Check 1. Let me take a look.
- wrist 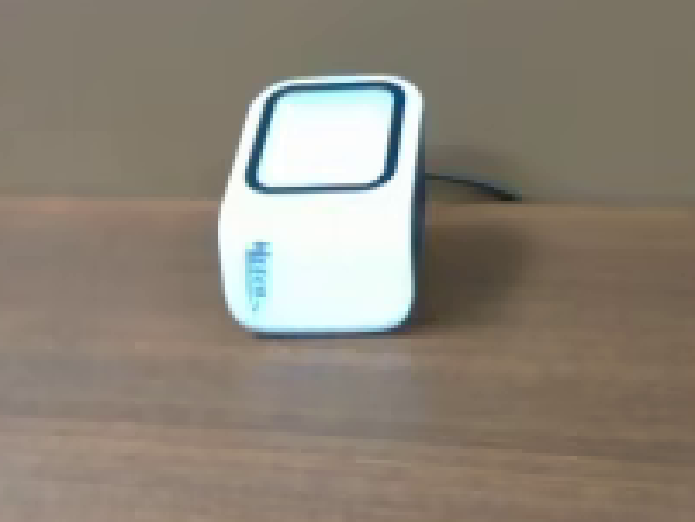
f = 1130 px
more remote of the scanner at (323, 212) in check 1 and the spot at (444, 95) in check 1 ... The spot at (444, 95) in check 1.
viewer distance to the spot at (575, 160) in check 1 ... 623 mm.
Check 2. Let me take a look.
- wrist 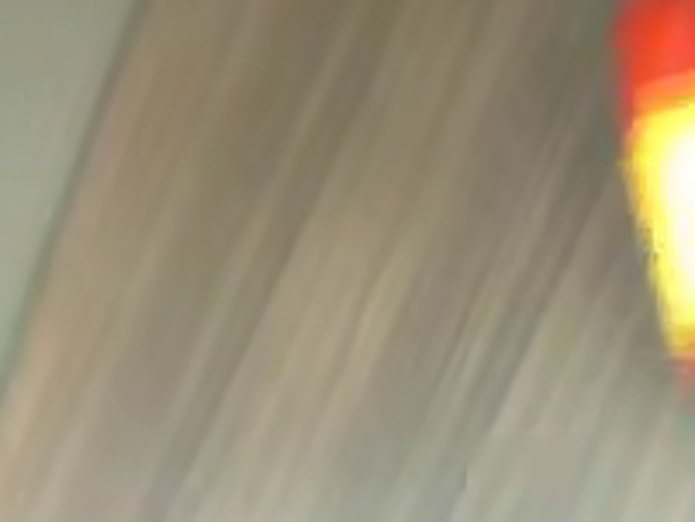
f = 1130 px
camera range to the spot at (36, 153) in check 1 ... 723 mm.
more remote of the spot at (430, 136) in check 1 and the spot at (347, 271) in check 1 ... The spot at (430, 136) in check 1.
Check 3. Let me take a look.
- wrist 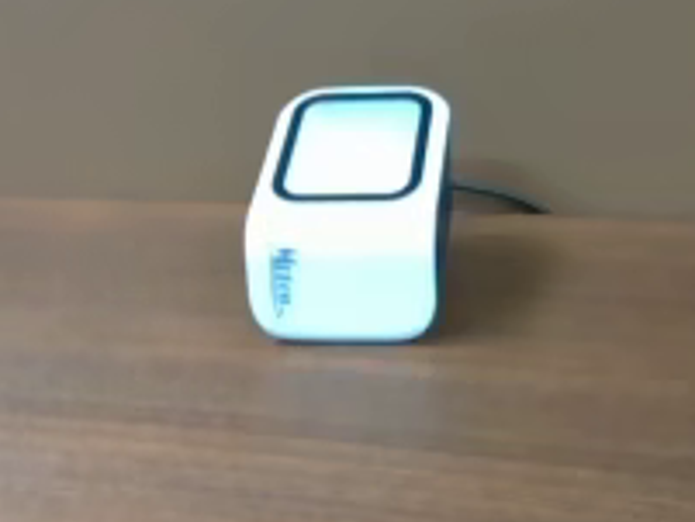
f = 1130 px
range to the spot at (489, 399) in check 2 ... 456 mm.
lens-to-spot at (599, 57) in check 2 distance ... 443 mm.
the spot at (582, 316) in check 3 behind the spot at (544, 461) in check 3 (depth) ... 99 mm.
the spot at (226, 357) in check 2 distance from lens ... 522 mm.
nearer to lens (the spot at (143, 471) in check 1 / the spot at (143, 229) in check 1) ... The spot at (143, 471) in check 1.
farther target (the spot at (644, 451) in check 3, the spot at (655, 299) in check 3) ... The spot at (655, 299) in check 3.
